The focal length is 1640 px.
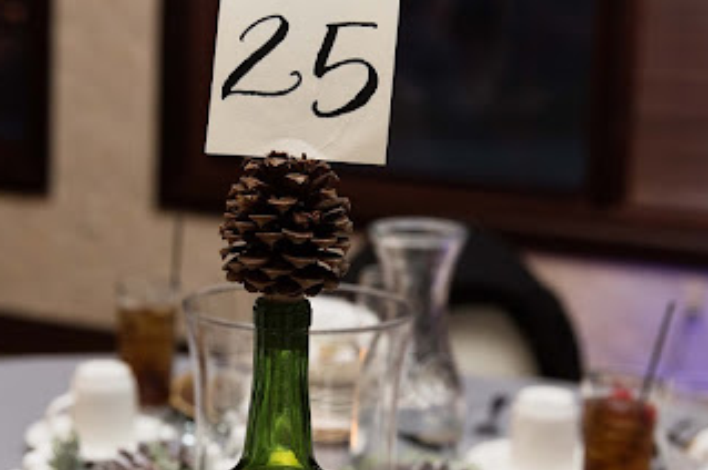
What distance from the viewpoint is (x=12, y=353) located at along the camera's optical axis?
4754mm

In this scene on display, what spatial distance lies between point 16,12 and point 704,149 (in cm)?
210

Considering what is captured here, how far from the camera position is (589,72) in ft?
13.3

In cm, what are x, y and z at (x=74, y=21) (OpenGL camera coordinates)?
(-76, 59, -448)

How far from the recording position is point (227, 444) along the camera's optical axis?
3.77 feet

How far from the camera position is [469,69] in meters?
4.34

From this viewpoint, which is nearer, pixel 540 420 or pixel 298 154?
pixel 298 154

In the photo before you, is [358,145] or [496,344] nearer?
[358,145]

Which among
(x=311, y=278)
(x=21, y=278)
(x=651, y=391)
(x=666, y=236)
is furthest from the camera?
(x=21, y=278)

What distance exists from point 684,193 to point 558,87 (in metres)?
0.45

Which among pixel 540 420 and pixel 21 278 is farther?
pixel 21 278

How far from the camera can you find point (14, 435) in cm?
169

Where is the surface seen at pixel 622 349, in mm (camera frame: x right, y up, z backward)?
(634, -270, -3910)

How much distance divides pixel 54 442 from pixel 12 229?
11.4 feet

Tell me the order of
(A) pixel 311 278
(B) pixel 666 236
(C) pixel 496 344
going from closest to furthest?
(A) pixel 311 278
(C) pixel 496 344
(B) pixel 666 236

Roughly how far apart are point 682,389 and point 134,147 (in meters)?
3.11

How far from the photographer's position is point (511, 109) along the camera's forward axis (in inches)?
169

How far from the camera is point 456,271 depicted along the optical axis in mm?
2461

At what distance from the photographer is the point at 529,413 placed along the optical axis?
5.22ft

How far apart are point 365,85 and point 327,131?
31mm

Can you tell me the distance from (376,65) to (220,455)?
38 centimetres

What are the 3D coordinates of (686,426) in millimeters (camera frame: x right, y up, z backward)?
(295, -170, -1466)

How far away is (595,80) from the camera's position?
3.95m
